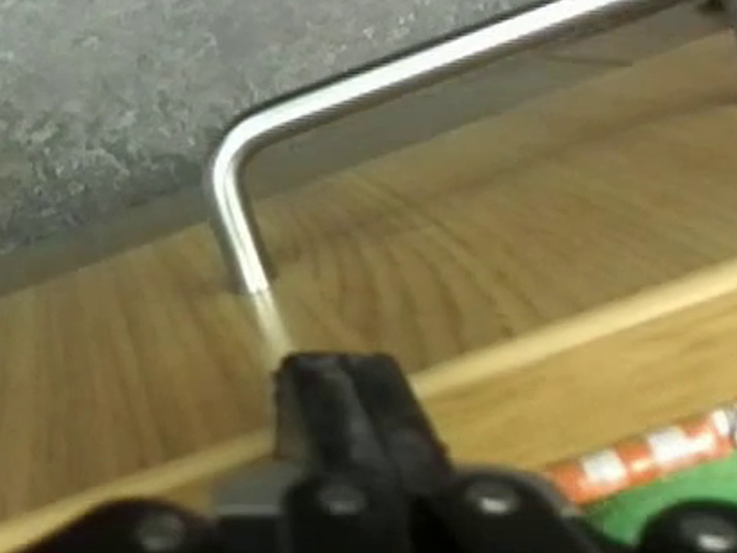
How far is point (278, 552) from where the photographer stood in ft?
0.405

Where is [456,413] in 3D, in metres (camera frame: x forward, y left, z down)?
(0.195, -0.012, 0.020)

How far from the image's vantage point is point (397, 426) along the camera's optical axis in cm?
14.9

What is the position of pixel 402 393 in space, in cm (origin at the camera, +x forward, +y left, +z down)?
(15.8, -0.3, 1.4)

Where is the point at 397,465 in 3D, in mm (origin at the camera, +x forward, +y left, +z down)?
(141, -3, 20)

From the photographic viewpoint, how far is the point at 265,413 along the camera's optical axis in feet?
0.649

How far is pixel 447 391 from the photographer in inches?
7.63

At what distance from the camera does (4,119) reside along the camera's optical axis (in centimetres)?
96.7

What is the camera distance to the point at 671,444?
0.666 ft

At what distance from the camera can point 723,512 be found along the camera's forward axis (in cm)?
13.1

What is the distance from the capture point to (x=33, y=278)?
764 millimetres

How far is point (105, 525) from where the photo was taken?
118 millimetres
